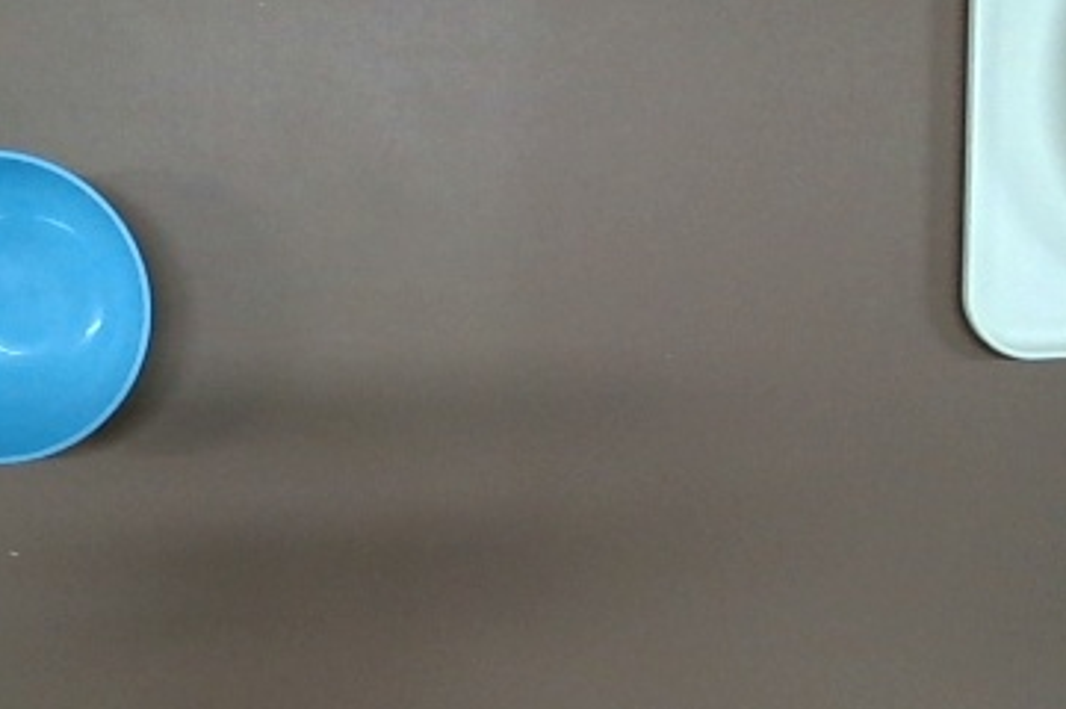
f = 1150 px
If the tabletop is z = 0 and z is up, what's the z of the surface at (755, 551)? 0.0 centimetres
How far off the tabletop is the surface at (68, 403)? 2.3 centimetres
